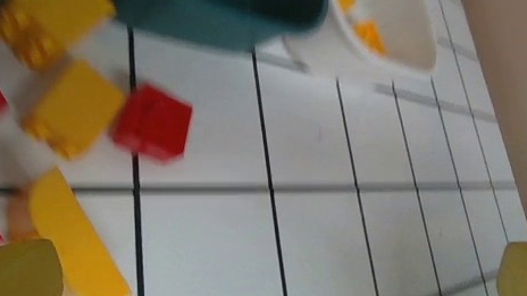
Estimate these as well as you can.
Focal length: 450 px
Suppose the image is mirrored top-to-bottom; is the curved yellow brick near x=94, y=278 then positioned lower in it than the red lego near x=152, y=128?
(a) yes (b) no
(b) no
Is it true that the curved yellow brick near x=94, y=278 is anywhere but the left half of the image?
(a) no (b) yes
(a) no
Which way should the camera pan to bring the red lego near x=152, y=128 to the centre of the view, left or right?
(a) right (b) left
(b) left
